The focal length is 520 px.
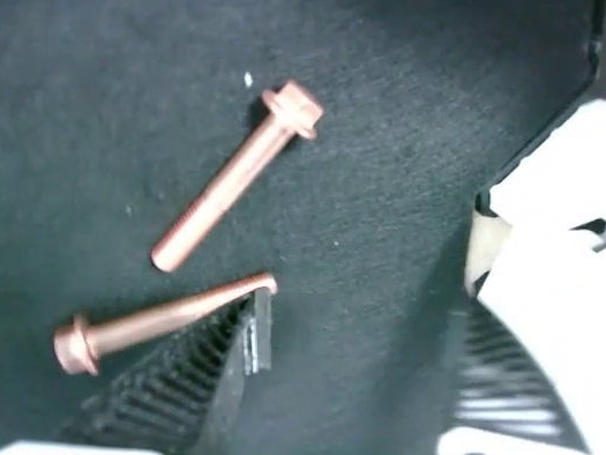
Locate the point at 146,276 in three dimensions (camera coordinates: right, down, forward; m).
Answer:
(-0.056, 0.017, 0.187)

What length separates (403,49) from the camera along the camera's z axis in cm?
17.9

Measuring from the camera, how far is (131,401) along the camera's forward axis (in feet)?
0.290

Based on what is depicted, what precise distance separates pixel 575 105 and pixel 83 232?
0.656 ft

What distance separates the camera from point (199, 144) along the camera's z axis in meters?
0.169

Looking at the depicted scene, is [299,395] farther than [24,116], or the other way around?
[299,395]

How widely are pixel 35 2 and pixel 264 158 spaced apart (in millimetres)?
78

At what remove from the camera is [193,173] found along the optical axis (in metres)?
0.174

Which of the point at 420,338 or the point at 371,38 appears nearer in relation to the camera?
the point at 371,38

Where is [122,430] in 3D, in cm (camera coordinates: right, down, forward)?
(-2.8, 3.1, 8.3)

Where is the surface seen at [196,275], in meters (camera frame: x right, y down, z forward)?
(-0.039, 0.018, 0.194)

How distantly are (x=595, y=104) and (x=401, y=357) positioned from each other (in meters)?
0.145

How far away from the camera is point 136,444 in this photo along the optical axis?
0.080 m

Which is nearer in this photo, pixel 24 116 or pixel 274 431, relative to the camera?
pixel 24 116

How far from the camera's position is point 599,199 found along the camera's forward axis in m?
0.230

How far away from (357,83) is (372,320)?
0.360 feet

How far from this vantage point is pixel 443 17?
0.180 m

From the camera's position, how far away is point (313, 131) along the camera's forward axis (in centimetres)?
17.9

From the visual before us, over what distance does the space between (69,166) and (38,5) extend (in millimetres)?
46

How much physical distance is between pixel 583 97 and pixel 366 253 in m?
0.114

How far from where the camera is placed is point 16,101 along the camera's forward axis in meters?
0.145
